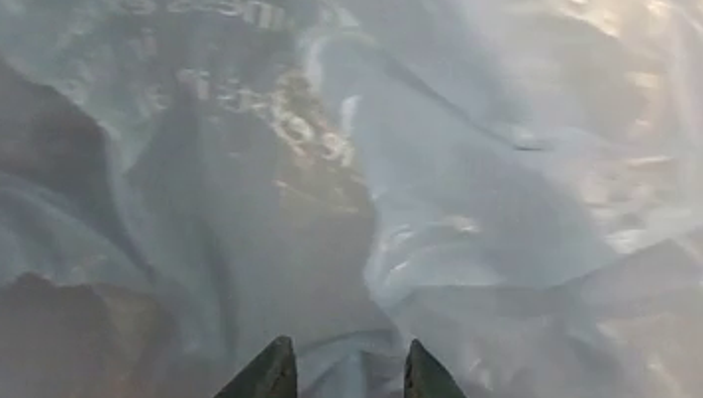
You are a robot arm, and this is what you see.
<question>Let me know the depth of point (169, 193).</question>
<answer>12.4 inches</answer>
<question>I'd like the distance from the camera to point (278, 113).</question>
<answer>11.8 inches</answer>
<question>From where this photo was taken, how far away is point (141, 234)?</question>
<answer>12.6 inches</answer>
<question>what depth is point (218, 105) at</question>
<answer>11.8 inches</answer>
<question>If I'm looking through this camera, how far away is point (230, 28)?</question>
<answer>11.1 inches</answer>
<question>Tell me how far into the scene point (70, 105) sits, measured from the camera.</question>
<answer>11.3 inches</answer>
